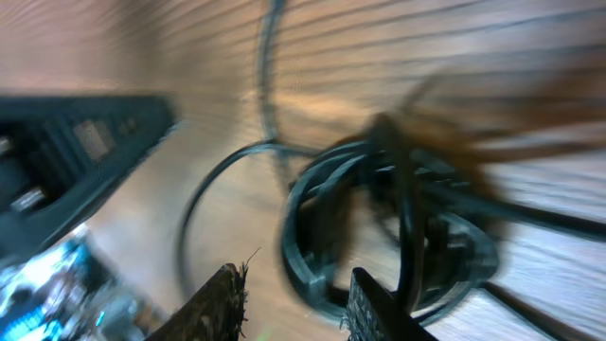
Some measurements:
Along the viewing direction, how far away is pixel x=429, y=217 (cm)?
Estimated at 12.4 cm.

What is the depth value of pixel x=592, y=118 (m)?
That's 0.087 m.

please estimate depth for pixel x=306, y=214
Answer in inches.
Around 6.2 in.

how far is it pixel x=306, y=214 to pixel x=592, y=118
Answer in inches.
Around 4.5 in.

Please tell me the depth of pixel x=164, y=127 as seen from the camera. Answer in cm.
13.7 cm or so.

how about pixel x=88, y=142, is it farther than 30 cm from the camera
no

